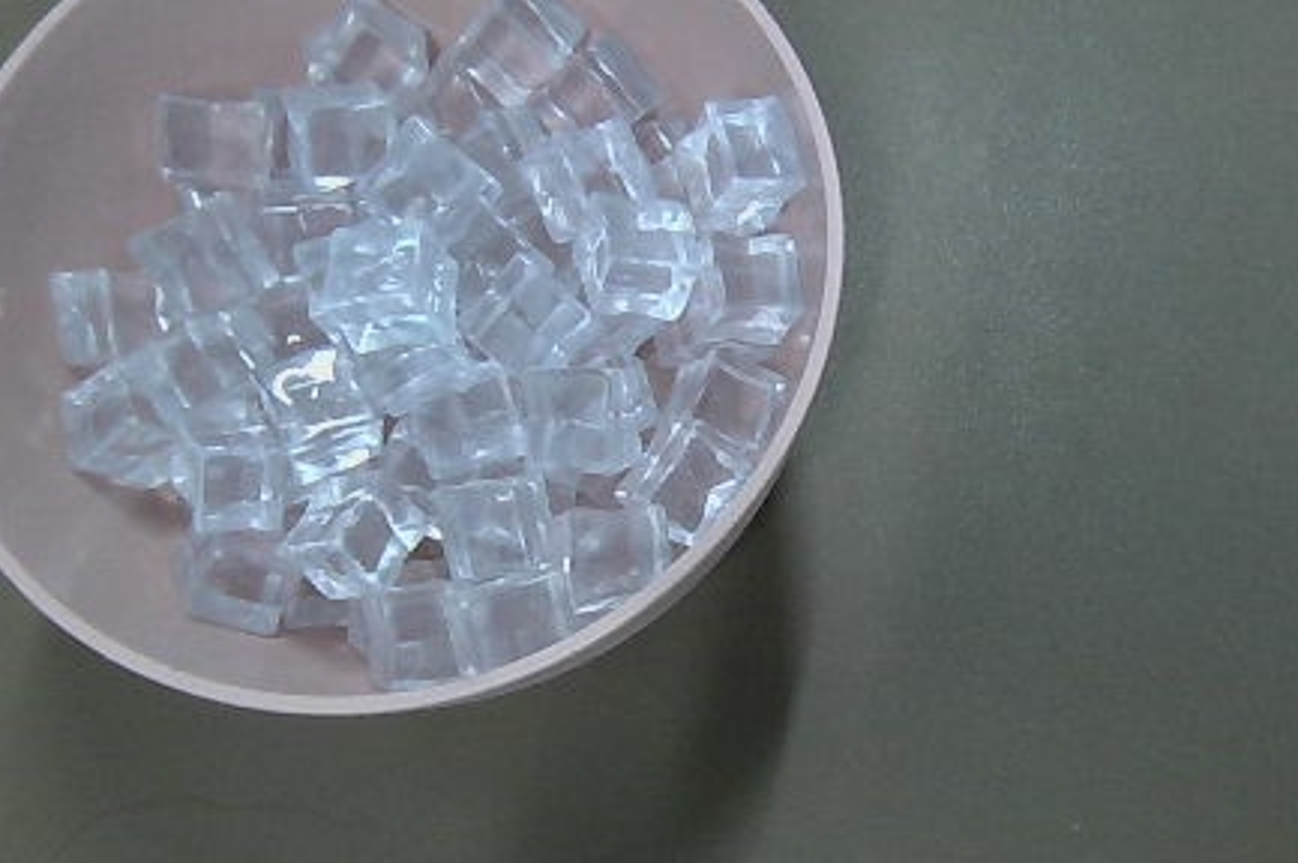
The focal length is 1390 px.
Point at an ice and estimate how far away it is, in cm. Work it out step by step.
Location: (211, 142)
Opposite edges: (160, 142), (274, 142)
Size in the image = 274 − 160 = 114 px
Physical size ≈ 2.7 cm
Depth = focal length × physical size / size in the image = 1390 × 2.7 / 114 = 32.9 cm
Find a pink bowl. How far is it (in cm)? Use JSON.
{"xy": [205, 7], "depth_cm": 33.4}
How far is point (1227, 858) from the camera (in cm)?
35.2
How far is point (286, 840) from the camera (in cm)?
36.2
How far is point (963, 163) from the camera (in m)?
0.401
